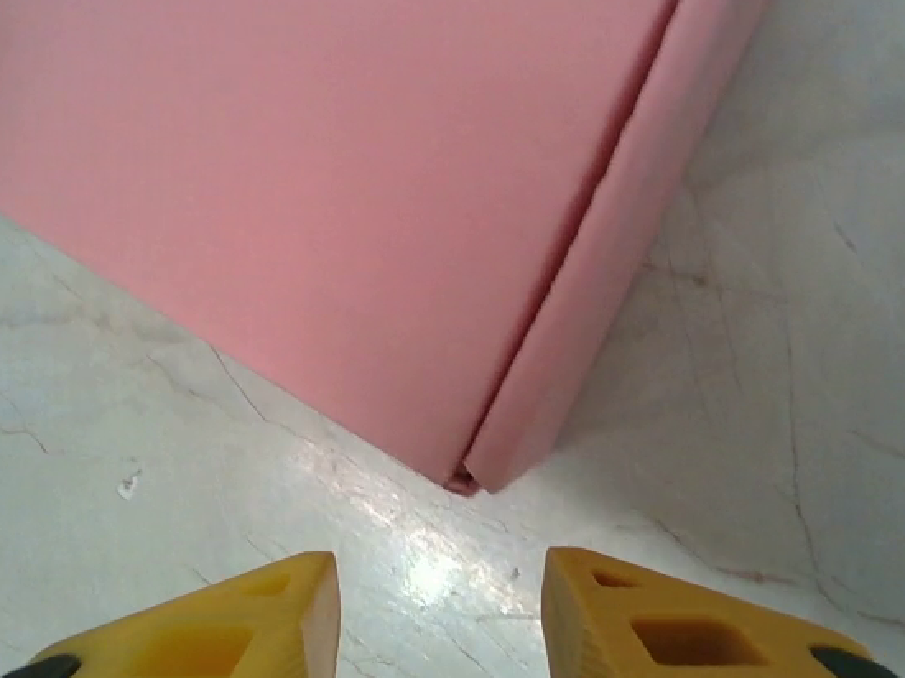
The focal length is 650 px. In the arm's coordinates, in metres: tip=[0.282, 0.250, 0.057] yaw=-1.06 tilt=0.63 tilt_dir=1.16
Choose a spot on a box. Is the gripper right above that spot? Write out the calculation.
Box: pixel (323, 162)
Spot straight below the gripper: (525, 517)
Error right in the picture ≈ -0.018 m
Error up in the picture ≈ 0.064 m
Picture right, in the arm's axes = (cos(yaw), sin(yaw)) = (cos(-1.06), sin(-1.06)) = (0.489, -0.872)
Picture up, in the arm's axes = (-sin(yaw), cos(yaw)) = (0.872, 0.489)
Move = error right × picture right + error up × picture up = -0.018 × (0.489, -0.872) + 0.064 × (0.872, 0.489) = (0.047, 0.047) m
Target = tip + move = (0.282, 0.250) + (0.047, 0.047) = (0.329, 0.297) m
Length of the move = √(0.047² + 0.047²) = 0.066 m
Lined up (within 0.02 m)? 0.066 ≥ 0.02, so no
